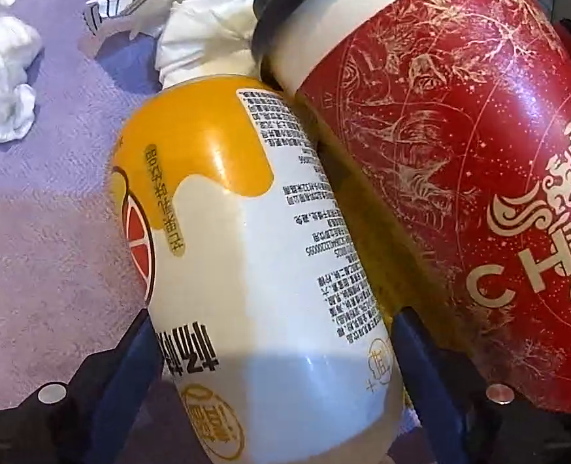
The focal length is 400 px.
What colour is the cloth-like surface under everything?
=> The surface is a muted purple.
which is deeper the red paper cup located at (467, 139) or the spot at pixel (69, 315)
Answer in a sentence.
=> My answer is the spot at pixel (69, 315).
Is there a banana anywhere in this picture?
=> No, there isn't.
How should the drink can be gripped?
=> Gently around its sides, without denting it.
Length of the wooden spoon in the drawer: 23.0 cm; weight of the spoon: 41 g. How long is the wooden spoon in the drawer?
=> 23.0 cm
